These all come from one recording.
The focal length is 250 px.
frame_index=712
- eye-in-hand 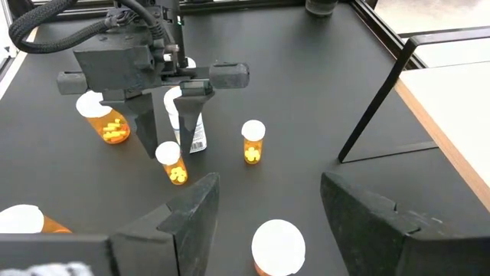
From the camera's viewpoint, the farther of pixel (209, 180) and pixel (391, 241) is pixel (209, 180).
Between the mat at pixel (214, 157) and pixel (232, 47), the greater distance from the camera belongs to pixel (232, 47).
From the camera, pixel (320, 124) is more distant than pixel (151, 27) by 19 cm.
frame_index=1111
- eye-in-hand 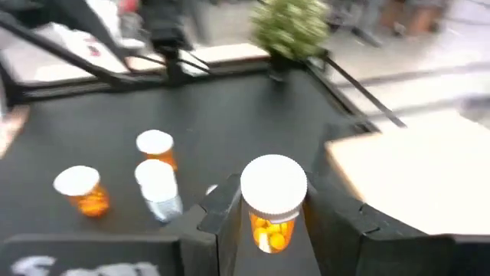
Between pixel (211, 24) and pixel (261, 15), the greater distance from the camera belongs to pixel (211, 24).
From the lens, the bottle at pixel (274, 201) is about 9 cm away.
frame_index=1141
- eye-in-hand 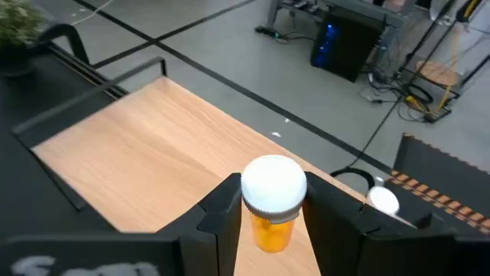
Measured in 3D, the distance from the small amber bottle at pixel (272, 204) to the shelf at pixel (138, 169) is 23 cm.
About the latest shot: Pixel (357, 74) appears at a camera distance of 224 cm.
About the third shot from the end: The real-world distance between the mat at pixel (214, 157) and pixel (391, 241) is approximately 29 cm.
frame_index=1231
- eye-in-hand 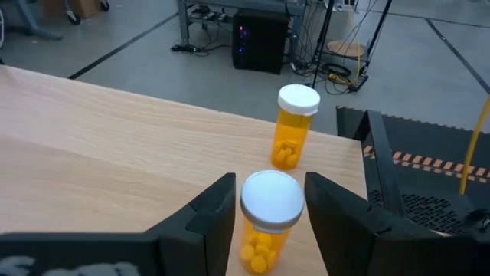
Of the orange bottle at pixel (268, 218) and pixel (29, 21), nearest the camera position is the orange bottle at pixel (268, 218).
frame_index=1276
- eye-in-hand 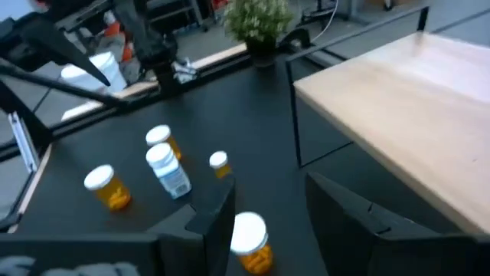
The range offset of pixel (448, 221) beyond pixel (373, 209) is 21 cm.
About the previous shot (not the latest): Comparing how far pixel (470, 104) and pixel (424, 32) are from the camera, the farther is pixel (424, 32).
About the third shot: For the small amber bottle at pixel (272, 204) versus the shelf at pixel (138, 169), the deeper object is the shelf.
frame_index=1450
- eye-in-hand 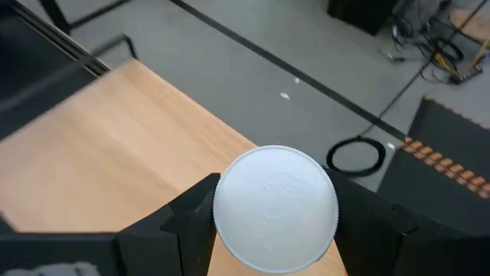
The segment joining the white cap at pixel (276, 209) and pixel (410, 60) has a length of 235 cm.
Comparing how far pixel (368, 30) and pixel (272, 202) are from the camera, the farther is pixel (368, 30).
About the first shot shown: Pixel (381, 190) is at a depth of 31 cm.
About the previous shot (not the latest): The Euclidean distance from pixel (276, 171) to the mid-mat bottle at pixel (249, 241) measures 17 cm.
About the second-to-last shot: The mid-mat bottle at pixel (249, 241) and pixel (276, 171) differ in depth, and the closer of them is the mid-mat bottle at pixel (249, 241).
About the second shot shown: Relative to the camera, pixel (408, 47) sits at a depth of 285 cm.
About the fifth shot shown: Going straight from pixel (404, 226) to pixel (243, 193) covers 33 cm.
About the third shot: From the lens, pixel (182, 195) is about 26 cm away.
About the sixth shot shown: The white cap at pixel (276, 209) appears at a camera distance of 9 cm.
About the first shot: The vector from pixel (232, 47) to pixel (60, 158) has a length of 34 cm.
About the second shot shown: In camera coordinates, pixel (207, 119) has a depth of 54 cm.
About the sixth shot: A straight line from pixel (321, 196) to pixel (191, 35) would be 192 cm long.
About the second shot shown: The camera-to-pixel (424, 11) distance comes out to 296 cm.
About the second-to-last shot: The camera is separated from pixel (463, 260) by 4 cm.
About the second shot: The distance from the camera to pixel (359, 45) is 288 cm.
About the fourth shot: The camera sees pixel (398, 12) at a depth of 404 cm.
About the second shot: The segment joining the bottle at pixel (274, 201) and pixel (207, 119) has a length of 46 cm.
